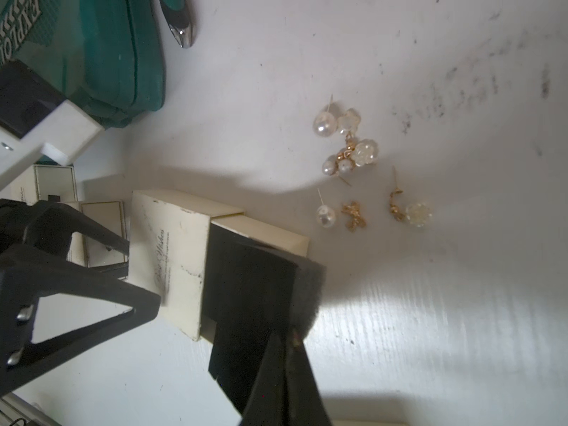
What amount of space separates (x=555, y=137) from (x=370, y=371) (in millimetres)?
133

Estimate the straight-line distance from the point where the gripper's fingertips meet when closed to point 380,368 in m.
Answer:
0.075

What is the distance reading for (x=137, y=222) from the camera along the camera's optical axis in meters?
0.172

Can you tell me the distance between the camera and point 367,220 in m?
0.132

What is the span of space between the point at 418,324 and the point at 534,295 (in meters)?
0.047

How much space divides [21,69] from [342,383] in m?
0.251

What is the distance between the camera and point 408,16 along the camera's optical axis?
0.115 meters

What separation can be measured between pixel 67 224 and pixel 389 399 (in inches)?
9.70

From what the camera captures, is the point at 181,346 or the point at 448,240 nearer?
the point at 448,240

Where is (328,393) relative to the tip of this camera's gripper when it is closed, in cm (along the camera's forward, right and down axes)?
(5.5, 3.0, 5.5)

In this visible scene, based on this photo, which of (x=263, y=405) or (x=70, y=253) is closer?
(x=263, y=405)

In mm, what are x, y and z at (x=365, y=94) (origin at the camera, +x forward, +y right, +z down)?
(126, 43, -58)

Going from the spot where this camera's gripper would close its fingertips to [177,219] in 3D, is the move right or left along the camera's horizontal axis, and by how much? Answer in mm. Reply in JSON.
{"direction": "left", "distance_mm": 66}

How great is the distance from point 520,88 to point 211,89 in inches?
6.68

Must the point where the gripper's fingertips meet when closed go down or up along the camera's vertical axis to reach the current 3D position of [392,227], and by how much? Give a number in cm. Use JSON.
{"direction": "up", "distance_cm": 4.3}

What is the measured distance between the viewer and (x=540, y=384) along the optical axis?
10.6cm

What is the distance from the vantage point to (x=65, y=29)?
0.162 meters

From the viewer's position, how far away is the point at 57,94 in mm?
134

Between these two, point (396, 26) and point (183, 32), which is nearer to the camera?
point (396, 26)

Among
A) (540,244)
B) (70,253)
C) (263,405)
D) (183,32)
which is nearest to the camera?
(263,405)

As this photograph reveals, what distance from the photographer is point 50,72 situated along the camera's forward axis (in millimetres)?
173

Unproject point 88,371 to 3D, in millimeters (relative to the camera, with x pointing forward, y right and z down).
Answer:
(303, -254, 192)

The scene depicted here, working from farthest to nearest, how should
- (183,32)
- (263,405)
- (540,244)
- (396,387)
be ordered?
(183,32), (396,387), (540,244), (263,405)

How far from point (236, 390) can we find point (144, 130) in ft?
0.675

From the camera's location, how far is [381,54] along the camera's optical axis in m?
0.121

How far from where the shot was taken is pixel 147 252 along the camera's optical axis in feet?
0.558

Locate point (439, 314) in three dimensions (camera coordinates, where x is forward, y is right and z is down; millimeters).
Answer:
(121, 76, 47)
